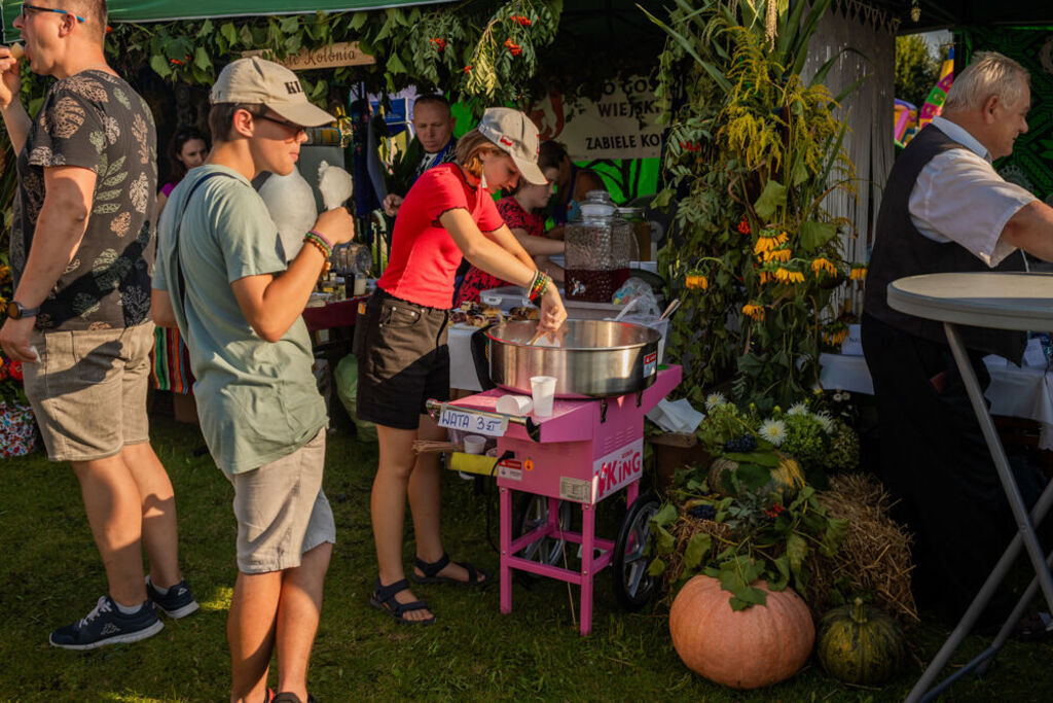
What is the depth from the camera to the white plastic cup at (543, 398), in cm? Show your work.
Edge pixels: (543, 376), (538, 418)
Real size parallel to the image plane ≈ 14.2 cm
Size in pixels = √((543 - 538)² + (418 - 376)²) = 42 px
Focal length ≈ 890 px
Depth = focal length · real size / size in pixels = 890 · 14.2 / 42 = 300.9 cm
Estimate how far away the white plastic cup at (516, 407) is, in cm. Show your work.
Edge pixels: (495, 403), (532, 408)
Real size parallel to the image plane ≈ 12.4 cm
Size in pixels = √((532 - 495)² + (408 - 403)²) = 37 px
Depth = focal length · real size / size in pixels = 890 · 12.4 / 37 = 298.3 cm
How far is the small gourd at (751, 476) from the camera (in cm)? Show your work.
Edge pixels: (708, 475), (802, 471)
Real size parallel to the image plane ≈ 36.3 cm
Size in pixels = √((802 - 708)² + (475 - 471)²) = 94 px
Depth = focal length · real size / size in pixels = 890 · 36.3 / 94 = 343.7 cm
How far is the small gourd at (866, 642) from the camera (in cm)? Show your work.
Edge pixels: (816, 646), (905, 646)
Real size parallel to the image plane ≈ 29.4 cm
Size in pixels = 905 - 816 = 89 px
Depth = focal length · real size / size in pixels = 890 · 29.4 / 89 = 294.0 cm
